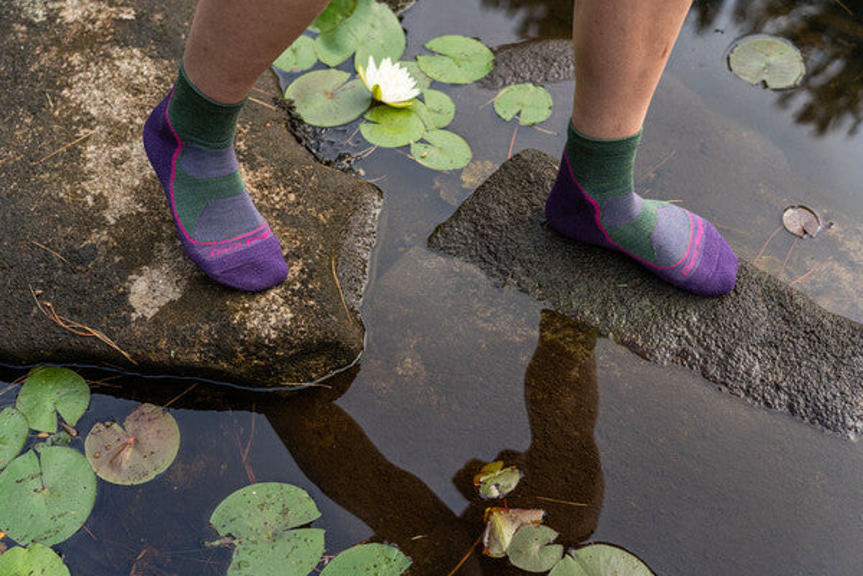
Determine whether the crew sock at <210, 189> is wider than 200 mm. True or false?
false
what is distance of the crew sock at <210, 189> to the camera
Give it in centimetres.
about 83.0 cm
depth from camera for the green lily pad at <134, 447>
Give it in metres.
about 0.804 m
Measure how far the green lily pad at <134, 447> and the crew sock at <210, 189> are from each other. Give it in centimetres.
about 25.8 cm
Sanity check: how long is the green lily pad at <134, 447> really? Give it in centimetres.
about 9.1 cm
